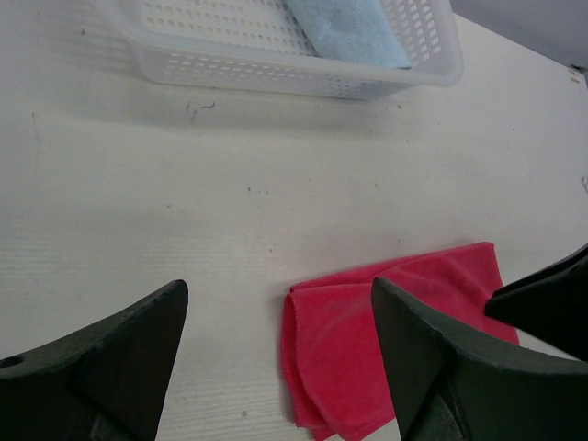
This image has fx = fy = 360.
What is the distance between the camera and the spot at pixel (459, 175)? No need to be exact. Don't use digits. -> fifty centimetres
Let me know the depth of the spot at pixel (429, 263). No need to be exact. Don't use digits. -> forty-one centimetres
Could you estimate how far the spot at pixel (28, 284) is from the camera? No need to be exact. Don't use digits. -> twenty-six centimetres
If I'm looking through this camera, how far away is the spot at pixel (330, 411)? No need to be exact. Don't use digits. -> thirty-two centimetres
What's the distance from my viewpoint to the spot at pixel (141, 344)? No need to be exact. Don't use digits. -> ten centimetres
Estimate the camera's range to the spot at pixel (284, 107). No need to be exact. Don't use digits. -> thirty-nine centimetres
